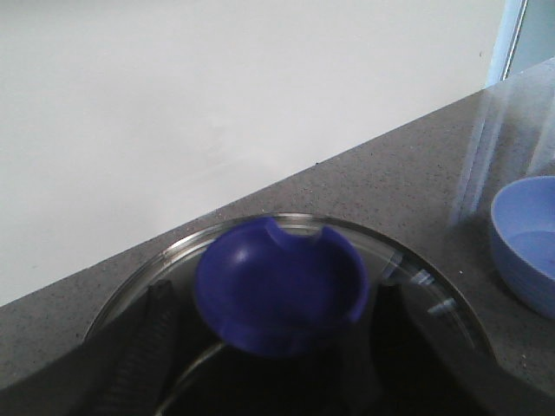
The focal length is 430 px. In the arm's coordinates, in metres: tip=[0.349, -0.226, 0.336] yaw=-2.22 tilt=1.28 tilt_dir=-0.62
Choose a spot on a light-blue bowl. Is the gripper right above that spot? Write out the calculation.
Light-blue bowl: pixel (523, 207)
Spot straight below the gripper: (278, 359)
Gap right in the picture ≈ 0.227 m
Gap up in the picture ≈ 0.243 m
Picture right, in the arm's axes = (cos(yaw), sin(yaw)) = (cos(-2.22), sin(-2.22)) = (-0.605, -0.797)
Picture up, in the arm's axes = (-sin(yaw), cos(yaw)) = (0.797, -0.605)
Move = gap right × picture right + gap up × picture up = 0.227 × (-0.605, -0.797) + 0.243 × (0.797, -0.605) = (0.056, -0.328) m
Goal = tip + move = (0.349, -0.226) + (0.056, -0.328) = (0.405, -0.554) m
Length of the move = √(0.056² + (-0.328)²) = 0.333 m
Lined up (within 0.02 m)? 0.333 ≥ 0.02, so no
